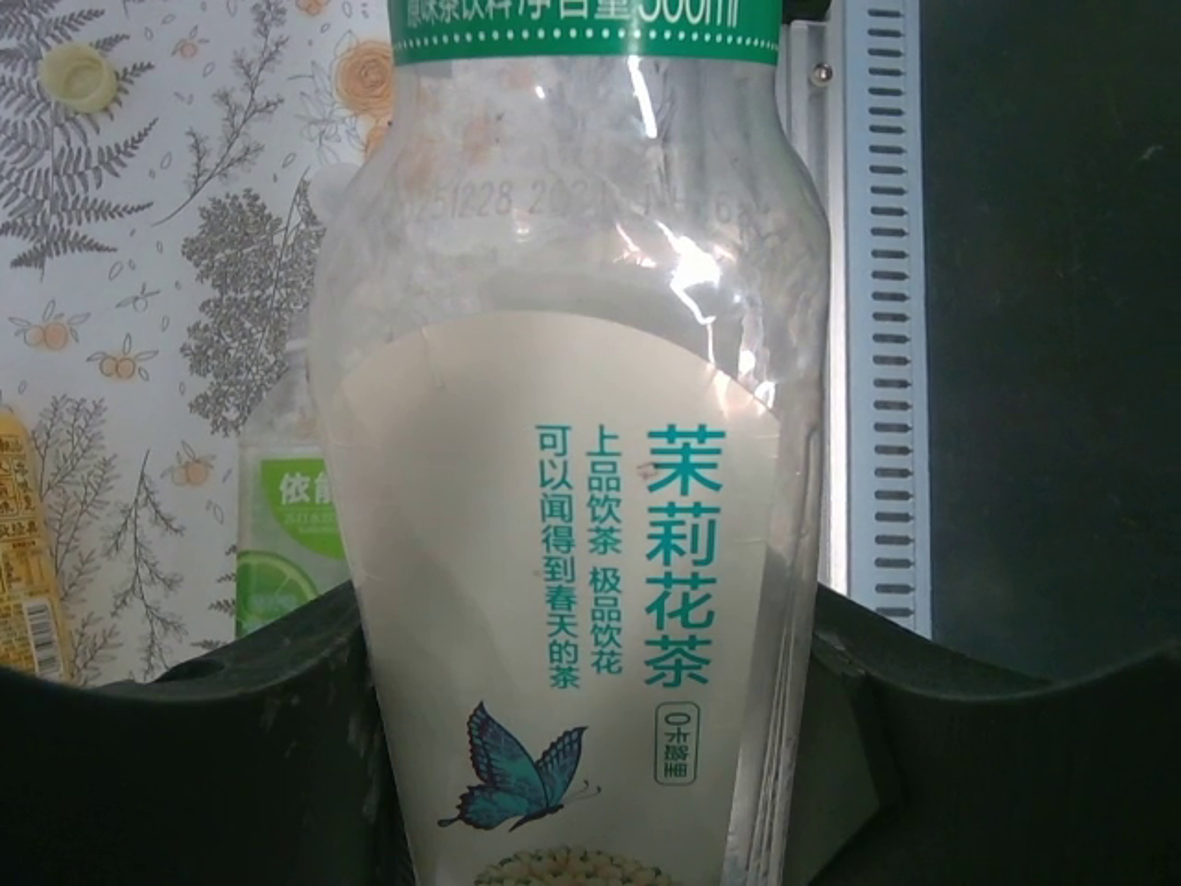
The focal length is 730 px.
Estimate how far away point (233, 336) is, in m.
0.344
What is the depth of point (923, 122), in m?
0.372
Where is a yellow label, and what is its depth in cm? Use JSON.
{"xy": [30, 604], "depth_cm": 29.2}
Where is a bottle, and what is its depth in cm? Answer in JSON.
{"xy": [572, 303], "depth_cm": 6.7}
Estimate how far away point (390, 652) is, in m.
0.083
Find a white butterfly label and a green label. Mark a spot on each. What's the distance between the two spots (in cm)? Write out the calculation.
White butterfly label: pixel (556, 478), depth ≈ 7.0 cm
Green label: pixel (432, 28), depth ≈ 6.9 cm
Offset across the image ≈ 4.5 cm
Depth offset = 7.0 - 6.9 = 0.1 cm
Distance = sqrt(offset across the image^2 + depth offset^2) = sqrt(4.5^2 + 0.1^2) = 4.5 cm
